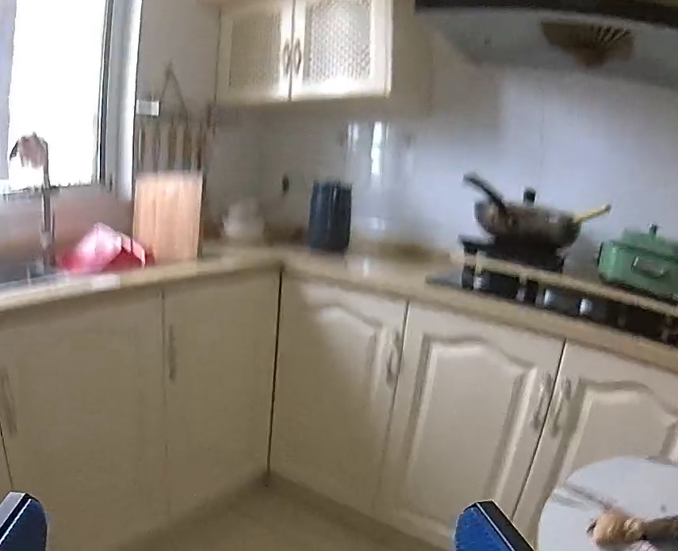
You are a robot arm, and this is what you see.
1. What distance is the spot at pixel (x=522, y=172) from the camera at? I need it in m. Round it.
1.6 meters
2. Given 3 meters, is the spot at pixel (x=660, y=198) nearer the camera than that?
Yes
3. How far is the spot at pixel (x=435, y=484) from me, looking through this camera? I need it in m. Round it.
1.3 meters
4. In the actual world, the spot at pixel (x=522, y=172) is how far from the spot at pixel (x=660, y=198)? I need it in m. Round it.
0.5 meters
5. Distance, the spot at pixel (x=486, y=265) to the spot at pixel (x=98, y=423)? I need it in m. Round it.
1.1 meters
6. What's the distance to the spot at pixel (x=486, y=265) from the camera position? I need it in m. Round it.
1.3 meters
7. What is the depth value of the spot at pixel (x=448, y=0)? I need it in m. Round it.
1.2 meters
